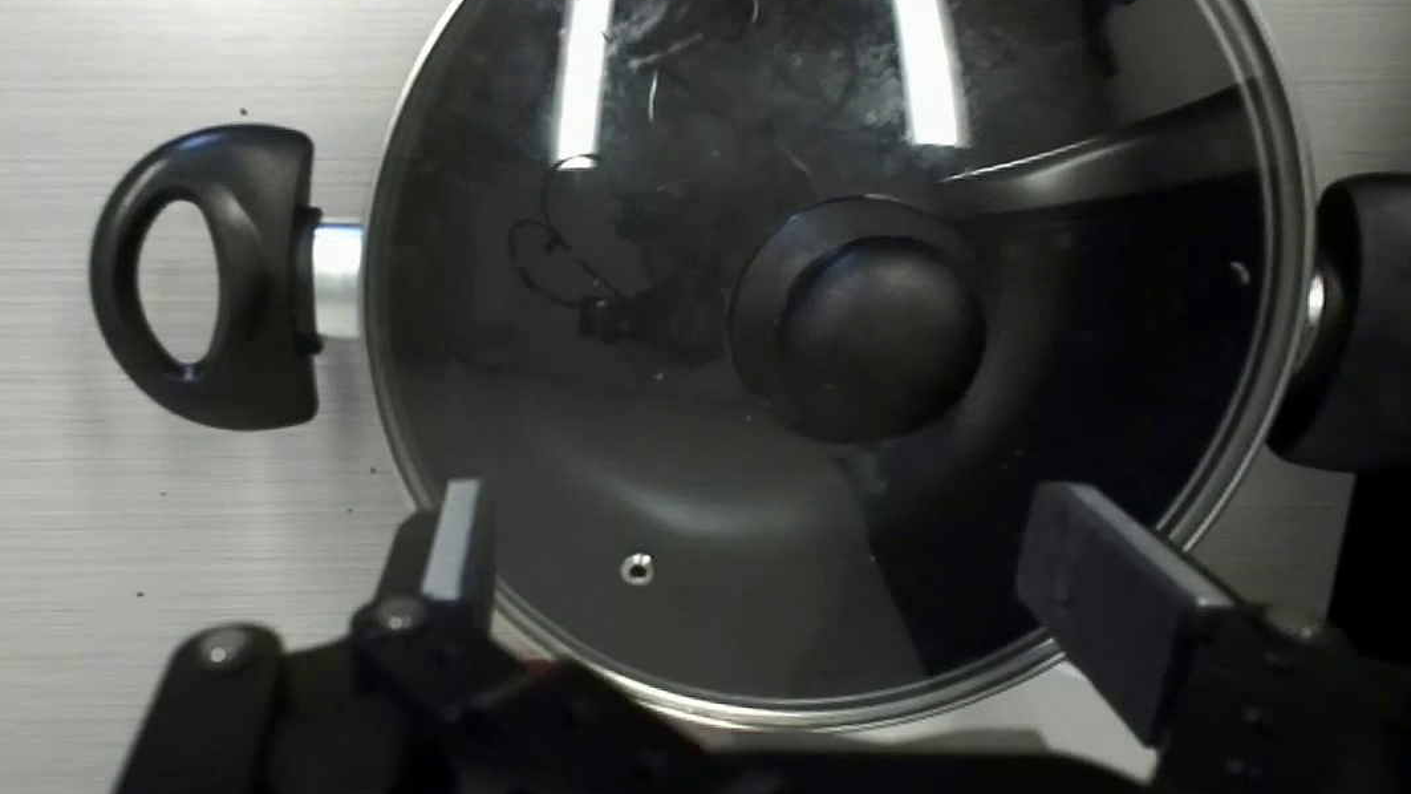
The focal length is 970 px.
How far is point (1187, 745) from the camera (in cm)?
8.9
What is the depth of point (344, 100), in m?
0.35
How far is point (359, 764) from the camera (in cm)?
11.3
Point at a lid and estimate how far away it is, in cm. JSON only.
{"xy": [834, 234], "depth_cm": 23.3}
